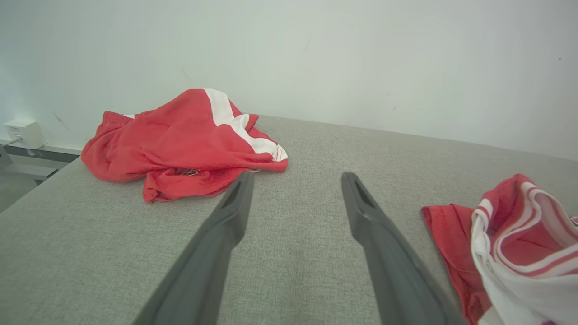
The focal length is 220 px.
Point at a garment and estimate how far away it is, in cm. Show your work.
Location: (187, 143)
Edge pixels: (91, 171), (255, 128)
Size in the image = sqrt((255 - 91)^2 + (171 - 128)^2) = 170 px
Actual size: about 21.2 cm
Depth = focal length * actual size / size in the image = 220 * 21.2 / 170 = 27.4 cm
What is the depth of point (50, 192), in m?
0.23
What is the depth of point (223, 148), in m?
0.26
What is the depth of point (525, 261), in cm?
15.8
